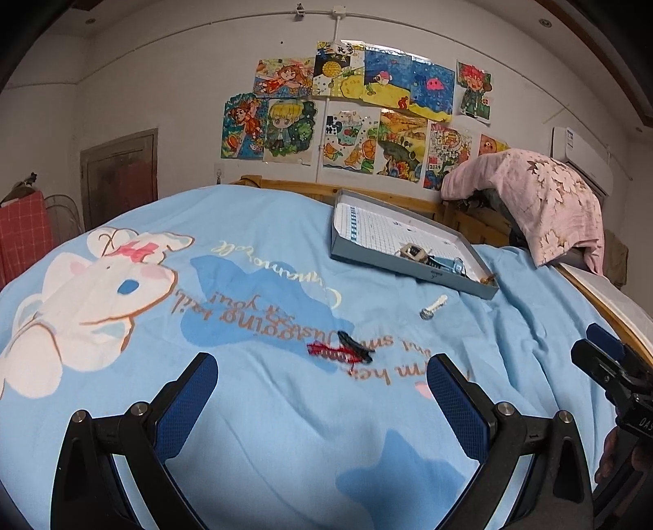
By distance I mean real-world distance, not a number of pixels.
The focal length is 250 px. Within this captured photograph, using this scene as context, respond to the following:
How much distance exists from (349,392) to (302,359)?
0.162 ft

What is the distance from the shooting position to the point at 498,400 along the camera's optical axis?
0.196m

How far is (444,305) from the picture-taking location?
1.233 feet

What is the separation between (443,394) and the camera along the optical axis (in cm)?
9.0

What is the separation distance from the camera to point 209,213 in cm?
39.4

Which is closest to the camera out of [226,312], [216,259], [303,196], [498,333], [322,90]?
[226,312]

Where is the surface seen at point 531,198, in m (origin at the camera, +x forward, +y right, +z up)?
(0.519, 0.618, 0.254)

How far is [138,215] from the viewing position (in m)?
0.365

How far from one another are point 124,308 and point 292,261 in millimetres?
233

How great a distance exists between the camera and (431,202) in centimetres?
120.4

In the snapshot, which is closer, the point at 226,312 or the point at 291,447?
the point at 291,447

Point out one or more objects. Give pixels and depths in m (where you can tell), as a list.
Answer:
- wooden side rail (616,324)
- wall (204,75)
- white hair clip (434,306): 0.367 m
- grey tray (346,251): 0.395 m

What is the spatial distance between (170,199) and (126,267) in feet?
0.892

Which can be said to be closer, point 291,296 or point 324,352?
point 324,352

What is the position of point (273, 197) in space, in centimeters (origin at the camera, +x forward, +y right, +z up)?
(45.9, -9.5, 16.7)

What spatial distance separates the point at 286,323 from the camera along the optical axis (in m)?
0.250

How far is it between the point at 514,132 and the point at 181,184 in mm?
2009

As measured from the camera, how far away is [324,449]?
14.7 centimetres
